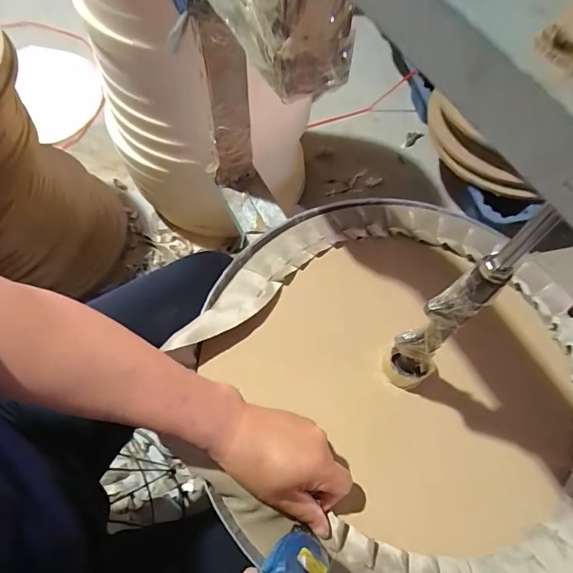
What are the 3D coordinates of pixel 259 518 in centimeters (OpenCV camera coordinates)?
(-2.5, 22.1, 38.3)

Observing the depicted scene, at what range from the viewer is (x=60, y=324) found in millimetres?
319

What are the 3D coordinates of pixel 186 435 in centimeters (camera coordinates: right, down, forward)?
(-8.4, 12.6, 34.3)

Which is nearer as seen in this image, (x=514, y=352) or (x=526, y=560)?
(x=526, y=560)

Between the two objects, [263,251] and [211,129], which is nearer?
[263,251]

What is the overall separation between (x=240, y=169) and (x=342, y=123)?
879 mm

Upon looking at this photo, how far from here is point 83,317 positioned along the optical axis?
330mm

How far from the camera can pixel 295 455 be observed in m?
0.351

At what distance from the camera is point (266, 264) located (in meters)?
0.524

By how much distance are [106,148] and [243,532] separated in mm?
1402

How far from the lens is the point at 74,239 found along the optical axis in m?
1.171

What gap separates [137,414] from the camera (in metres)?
0.330

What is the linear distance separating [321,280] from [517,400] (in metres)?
0.278

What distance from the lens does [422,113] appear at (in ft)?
4.959

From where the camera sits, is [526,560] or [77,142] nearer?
[526,560]

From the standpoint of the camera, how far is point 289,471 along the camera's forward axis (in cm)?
34.6

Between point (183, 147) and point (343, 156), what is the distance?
2.303 ft

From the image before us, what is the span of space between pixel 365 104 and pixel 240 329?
1302 mm

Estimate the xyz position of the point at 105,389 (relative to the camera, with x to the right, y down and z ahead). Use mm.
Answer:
(-141, 81, 319)

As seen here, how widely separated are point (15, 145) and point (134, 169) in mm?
251

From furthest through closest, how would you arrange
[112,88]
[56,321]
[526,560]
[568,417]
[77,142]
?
[77,142]
[112,88]
[568,417]
[526,560]
[56,321]

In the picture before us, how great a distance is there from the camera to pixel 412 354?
15.60 inches

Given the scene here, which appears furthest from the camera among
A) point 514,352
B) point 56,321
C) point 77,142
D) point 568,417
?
point 77,142
